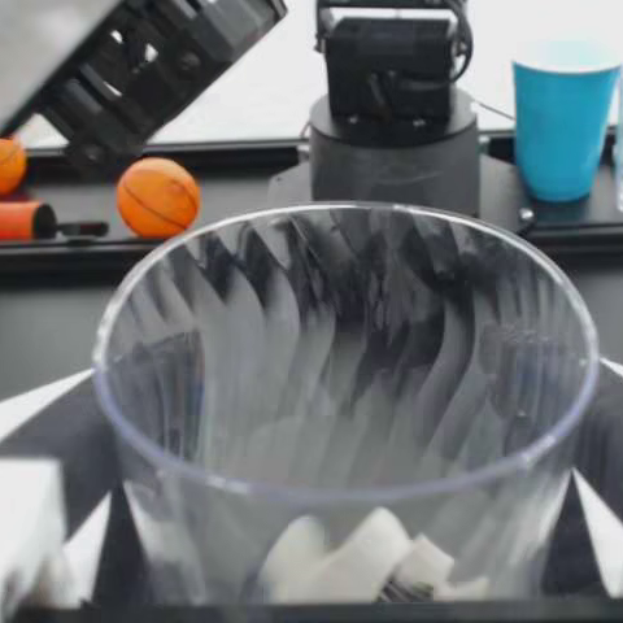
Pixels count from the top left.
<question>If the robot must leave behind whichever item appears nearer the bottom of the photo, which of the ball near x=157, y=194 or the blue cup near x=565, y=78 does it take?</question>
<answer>the blue cup</answer>
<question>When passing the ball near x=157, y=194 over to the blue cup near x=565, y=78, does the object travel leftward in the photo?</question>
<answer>no</answer>
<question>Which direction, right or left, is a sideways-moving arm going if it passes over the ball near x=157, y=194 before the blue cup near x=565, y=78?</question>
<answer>right</answer>
